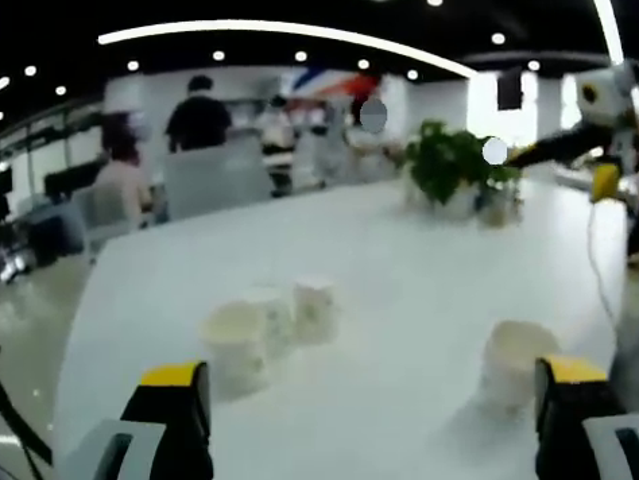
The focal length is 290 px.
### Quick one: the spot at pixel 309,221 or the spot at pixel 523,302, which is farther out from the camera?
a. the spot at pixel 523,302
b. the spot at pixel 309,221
b

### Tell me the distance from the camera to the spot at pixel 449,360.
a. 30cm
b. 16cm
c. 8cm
a

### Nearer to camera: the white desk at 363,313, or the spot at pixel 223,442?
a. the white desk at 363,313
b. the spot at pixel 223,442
b

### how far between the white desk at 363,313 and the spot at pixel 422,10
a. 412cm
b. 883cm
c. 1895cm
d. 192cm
a

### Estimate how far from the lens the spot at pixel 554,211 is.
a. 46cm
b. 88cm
b

